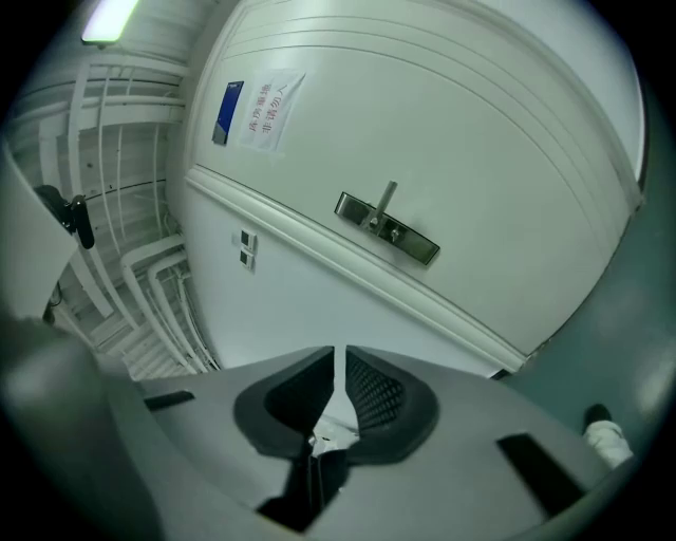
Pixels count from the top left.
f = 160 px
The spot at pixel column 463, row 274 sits 16.2 inches from the camera.
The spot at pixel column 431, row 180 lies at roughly 13.6 inches from the camera.
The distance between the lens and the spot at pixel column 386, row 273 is 19.5 inches.
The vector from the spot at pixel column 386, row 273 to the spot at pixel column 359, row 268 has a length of 3.4 inches.
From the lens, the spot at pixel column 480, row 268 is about 15.1 inches away.
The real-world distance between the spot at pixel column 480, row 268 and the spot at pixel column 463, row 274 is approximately 2.2 inches.
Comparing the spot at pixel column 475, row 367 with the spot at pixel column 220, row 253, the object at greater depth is the spot at pixel column 220, row 253.
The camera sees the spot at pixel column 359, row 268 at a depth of 20.0 inches.
